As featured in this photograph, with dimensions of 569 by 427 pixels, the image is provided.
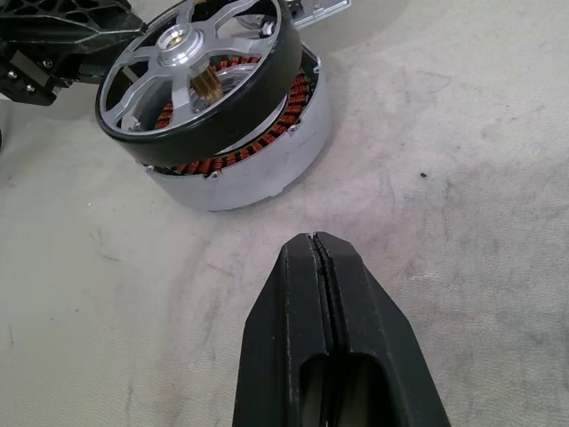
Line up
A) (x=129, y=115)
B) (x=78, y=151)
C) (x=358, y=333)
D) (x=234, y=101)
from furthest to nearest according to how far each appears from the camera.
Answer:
1. (x=78, y=151)
2. (x=129, y=115)
3. (x=234, y=101)
4. (x=358, y=333)

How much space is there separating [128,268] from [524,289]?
15.6cm

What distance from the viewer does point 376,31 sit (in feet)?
0.599

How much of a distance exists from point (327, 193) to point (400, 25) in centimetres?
10.2

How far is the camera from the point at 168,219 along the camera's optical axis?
0.555 ft

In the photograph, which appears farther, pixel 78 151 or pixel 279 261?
pixel 78 151

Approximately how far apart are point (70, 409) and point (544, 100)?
0.720ft

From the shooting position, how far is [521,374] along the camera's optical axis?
9.7cm

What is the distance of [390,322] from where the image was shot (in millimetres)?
65

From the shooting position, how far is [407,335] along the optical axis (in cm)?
6.4

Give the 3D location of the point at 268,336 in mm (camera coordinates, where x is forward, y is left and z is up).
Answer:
(64, 2, -23)

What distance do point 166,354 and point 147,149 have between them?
0.257 ft

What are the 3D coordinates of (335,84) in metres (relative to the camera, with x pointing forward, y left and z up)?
(0.175, -0.027, 0.063)

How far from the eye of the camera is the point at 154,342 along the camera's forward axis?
140mm

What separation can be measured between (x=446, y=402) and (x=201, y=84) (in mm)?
136

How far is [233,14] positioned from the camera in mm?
149

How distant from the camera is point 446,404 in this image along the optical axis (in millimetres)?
100

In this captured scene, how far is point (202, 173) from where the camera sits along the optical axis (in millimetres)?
139

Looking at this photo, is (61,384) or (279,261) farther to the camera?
(61,384)

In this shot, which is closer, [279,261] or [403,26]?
[279,261]

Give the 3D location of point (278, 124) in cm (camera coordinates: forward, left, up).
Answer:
(14.2, 0.1, 3.5)

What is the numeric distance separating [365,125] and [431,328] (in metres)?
0.089

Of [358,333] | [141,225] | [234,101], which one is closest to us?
[358,333]
